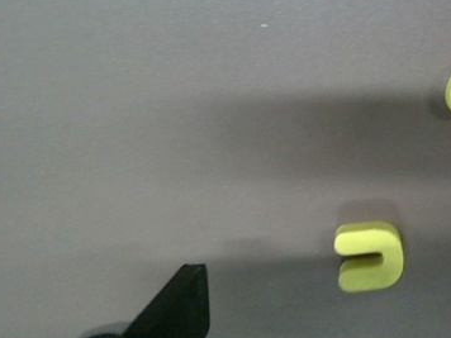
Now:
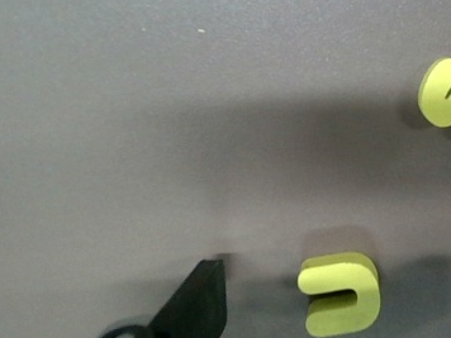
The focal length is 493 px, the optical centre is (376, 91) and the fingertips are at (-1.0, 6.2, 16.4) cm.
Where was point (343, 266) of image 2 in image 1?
[372, 233]
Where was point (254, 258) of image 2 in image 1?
[294, 225]
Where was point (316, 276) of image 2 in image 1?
[349, 240]
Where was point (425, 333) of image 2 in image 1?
[438, 293]
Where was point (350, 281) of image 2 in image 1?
[378, 246]
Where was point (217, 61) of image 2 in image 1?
[276, 52]
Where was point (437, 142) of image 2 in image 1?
out of view
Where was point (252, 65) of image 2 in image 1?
[306, 57]
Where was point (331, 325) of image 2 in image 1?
[360, 282]
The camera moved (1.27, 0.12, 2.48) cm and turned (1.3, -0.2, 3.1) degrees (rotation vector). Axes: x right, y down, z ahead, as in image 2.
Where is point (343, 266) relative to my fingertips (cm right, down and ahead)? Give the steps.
Match in image 1: (372, 233)
Lens distortion: small
With the camera's turn undone = (372, 233) rotated by (-1.3, 0.2, -3.1) degrees = (382, 245)
Shift in x = 382 − 343 = 39 px
Pixels from centre = 382 − 376 = 6 px
Depth = (focal length × move right − pixels from centre × move ahead) / shift = (493 × 1.27 − 6 × 2.48) / 39 = (626.11 − 14.88) / 39 = 611.23 / 39 = 15.7 cm
Right of the camera = (x − centre x) × depth / focal length = (343 − 376) × 15.7 / 493 = -1.1 cm
Down from the camera = (y − centre y) × depth / focal length = (266 − 91) × 15.7 / 493 = 5.6 cm
Offset = (right, down, depth) − fingertips = (-1.1, 5.6, 15.7) − (-1.0, 6.2, 16.4) = (-0.1, -0.6, -0.7) cm
Would closing now pinch that exact spot? yes
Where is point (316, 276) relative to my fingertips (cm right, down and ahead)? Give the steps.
Match in image 1: (349, 240)
Lens distortion: small
With the camera's turn undone = (349, 240) rotated by (-1.3, 0.2, -3.1) degrees = (359, 253)
Shift in x = 359 − 316 = 43 px
Pixels from centre = 359 − 376 = -17 px
Depth = (focal length × move right − pixels from centre × move ahead) / shift = (493 × 1.27 − (-17) × 2.48) / 43 = (626.11 − (-42.16)) / 43 = 668.27 / 43 = 15.5 cm
Right of the camera = (x − centre x) × depth / focal length = (316 − 376) × 15.5 / 493 = -1.9 cm
Down from the camera = (y − centre y) × depth / focal length = (276 − 91) × 15.5 / 493 = 5.8 cm
Offset = (right, down, depth) − fingertips = (-1.9, 5.8, 15.5) − (-1.0, 6.2, 16.4) = (-0.9, -0.4, -0.9) cm
Would closing now pinch that exact spot? yes
